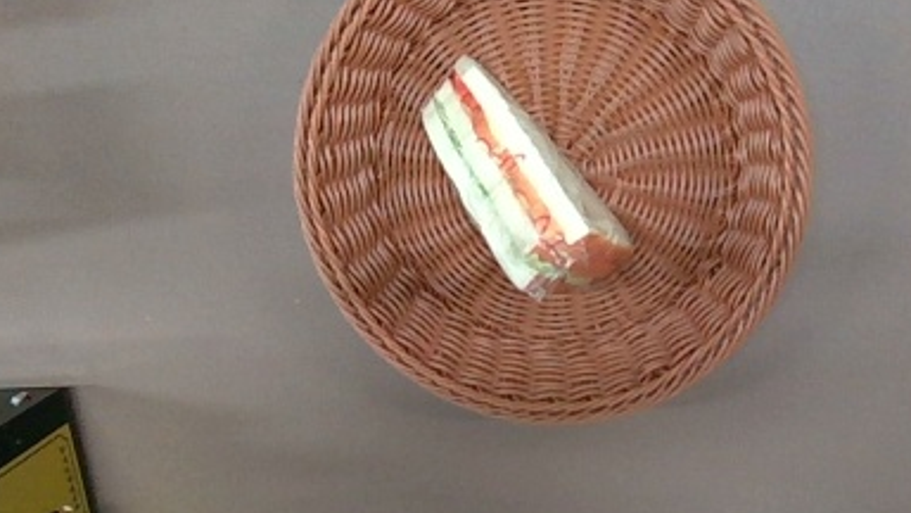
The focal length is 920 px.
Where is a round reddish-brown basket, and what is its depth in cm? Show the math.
Pixel: (655, 70)
Edges: (295, 159), (810, 159)
Apparent span = 810 - 295 = 515 px
True span ≈ 28.9 cm
Depth = focal length × true span / apparent span = 920 × 28.9 / 515 = 51.6 cm
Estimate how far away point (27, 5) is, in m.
0.56
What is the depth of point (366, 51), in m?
0.52
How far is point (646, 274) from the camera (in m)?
0.57
